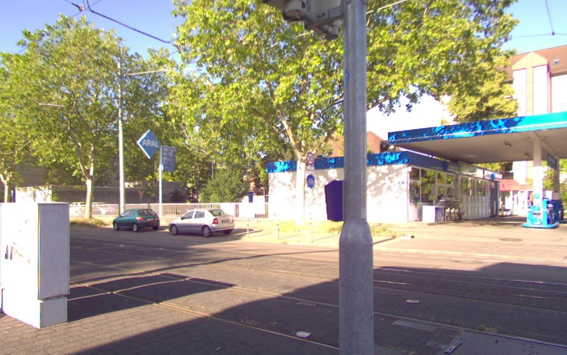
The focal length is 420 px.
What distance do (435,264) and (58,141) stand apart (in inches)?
1253

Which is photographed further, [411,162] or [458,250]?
[411,162]

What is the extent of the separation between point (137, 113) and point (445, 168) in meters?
22.5

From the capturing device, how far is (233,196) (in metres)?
32.7

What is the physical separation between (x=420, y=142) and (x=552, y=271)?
14643 millimetres

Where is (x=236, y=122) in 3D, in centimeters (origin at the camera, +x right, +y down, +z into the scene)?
(-250, -282, 2202)

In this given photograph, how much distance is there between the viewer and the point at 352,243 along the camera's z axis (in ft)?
56.1

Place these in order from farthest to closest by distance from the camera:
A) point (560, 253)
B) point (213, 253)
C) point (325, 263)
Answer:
1. point (560, 253)
2. point (213, 253)
3. point (325, 263)

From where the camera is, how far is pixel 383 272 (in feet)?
28.0

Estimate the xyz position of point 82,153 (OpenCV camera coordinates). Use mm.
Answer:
(-17151, -1988, 34298)

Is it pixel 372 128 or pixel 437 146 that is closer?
pixel 372 128

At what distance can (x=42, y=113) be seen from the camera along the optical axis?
1114 inches

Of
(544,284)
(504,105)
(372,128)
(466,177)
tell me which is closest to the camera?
(372,128)

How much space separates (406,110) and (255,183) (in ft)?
169

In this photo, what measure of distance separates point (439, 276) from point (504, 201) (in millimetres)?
39725

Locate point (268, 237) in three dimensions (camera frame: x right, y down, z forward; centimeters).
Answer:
(-74, 279, 1992)

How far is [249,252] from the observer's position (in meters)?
12.4

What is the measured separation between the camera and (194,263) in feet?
31.7

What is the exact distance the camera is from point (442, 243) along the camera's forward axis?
1624 centimetres

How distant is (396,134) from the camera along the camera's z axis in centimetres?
2376

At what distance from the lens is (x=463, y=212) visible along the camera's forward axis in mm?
32570

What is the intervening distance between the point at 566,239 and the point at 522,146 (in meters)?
11.0
